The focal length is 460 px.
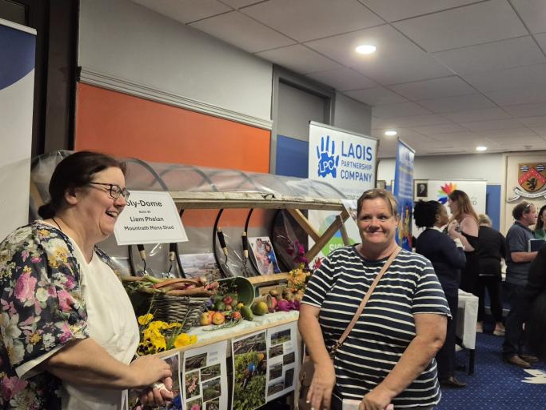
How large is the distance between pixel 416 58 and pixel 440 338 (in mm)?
2688

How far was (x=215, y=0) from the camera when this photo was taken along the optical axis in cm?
271

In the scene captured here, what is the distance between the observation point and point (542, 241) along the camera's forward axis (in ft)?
13.5

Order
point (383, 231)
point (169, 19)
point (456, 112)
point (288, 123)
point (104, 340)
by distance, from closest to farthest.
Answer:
point (104, 340), point (383, 231), point (169, 19), point (288, 123), point (456, 112)

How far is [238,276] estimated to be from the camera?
277cm

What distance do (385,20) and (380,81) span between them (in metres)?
1.41

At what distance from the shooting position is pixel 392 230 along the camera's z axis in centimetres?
166

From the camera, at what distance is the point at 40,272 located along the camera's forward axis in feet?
3.53

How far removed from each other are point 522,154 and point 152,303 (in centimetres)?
849

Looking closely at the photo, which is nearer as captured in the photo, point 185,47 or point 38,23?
point 38,23

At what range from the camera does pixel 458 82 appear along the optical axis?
419 centimetres

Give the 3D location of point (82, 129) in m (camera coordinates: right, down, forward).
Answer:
(-1.08, -0.43, 2.65)

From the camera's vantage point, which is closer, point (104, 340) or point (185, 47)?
point (104, 340)

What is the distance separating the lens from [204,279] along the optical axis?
83.1 inches

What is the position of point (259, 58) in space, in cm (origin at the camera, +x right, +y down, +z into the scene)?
(-11, -120, 380)

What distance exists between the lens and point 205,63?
3362 mm

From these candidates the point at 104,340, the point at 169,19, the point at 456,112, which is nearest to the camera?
the point at 104,340

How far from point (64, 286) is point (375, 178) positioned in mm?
4053

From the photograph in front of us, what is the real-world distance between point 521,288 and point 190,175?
329 cm

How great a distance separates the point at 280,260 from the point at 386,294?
1967mm

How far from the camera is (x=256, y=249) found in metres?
3.30

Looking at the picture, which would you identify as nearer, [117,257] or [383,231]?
[383,231]

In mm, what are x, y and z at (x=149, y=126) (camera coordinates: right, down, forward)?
(-804, -506, 3022)
